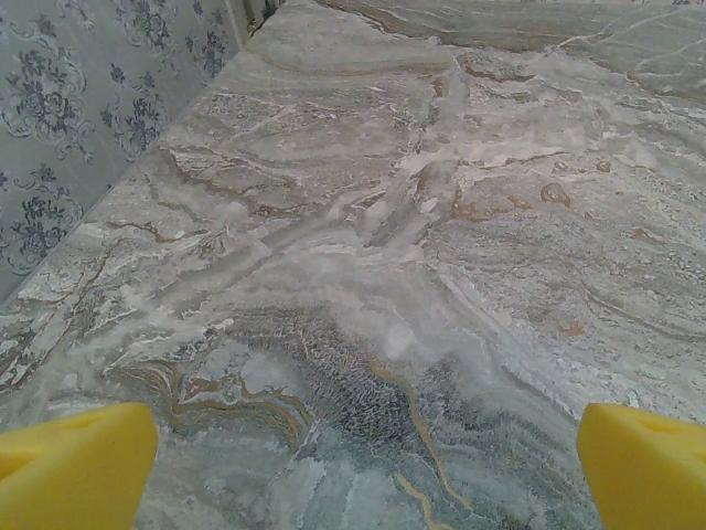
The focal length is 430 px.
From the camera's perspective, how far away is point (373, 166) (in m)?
0.235

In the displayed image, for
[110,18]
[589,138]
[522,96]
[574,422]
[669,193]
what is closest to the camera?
[574,422]

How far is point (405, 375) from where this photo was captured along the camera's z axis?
160 millimetres

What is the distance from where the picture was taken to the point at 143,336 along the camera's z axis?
0.182 metres

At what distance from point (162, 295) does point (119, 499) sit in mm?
124

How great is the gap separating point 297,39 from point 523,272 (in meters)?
0.269

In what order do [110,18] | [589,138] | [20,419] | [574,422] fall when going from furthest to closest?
[110,18] > [589,138] > [20,419] > [574,422]

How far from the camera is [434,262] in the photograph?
19.1 centimetres

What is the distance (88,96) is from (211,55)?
147 mm

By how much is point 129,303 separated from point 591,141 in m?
0.245

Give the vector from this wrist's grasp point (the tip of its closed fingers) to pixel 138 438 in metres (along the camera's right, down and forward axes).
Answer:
(-0.047, 0.001, -0.004)

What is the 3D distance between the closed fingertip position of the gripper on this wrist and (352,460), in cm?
5.9

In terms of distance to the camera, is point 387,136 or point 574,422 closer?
point 574,422

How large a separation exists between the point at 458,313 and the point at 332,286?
2.13 inches

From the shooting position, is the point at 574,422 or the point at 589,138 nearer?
the point at 574,422

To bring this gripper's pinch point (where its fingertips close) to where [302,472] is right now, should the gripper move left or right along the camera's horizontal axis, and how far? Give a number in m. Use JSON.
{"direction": "left", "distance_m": 0.020}

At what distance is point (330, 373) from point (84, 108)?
0.265m

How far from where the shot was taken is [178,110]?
14.94 inches

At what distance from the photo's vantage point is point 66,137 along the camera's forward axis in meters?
0.285

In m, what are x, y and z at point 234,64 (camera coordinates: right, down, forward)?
(-0.094, -0.152, 0.325)

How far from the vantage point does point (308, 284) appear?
0.190m

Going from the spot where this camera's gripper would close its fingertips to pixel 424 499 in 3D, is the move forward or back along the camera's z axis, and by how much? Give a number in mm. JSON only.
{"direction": "forward", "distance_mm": 41}

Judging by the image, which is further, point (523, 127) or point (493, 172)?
point (523, 127)

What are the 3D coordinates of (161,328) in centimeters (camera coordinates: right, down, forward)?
(-8.4, 2.7, 18.4)

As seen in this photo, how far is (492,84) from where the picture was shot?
27.3 centimetres

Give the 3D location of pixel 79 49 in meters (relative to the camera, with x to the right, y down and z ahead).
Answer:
(-0.184, -0.143, 0.283)

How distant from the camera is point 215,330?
7.09 inches
